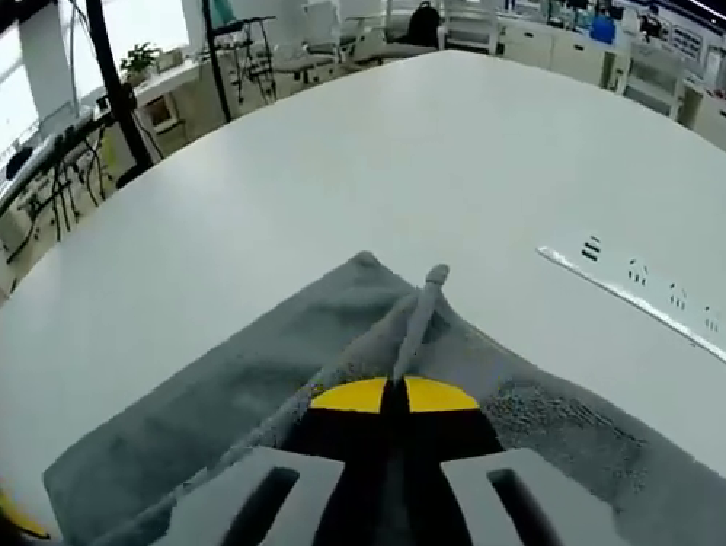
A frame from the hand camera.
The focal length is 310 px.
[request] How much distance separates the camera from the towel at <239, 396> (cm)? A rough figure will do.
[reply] The depth is 14 cm.
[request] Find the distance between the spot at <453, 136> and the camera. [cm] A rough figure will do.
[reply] Around 29 cm.
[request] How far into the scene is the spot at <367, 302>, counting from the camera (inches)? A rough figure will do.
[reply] Maybe 7 in.
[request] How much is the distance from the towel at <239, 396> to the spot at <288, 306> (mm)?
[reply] Estimated: 61 mm.
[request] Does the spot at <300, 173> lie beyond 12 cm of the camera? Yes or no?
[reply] Yes
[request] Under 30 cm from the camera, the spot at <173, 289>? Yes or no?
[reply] Yes
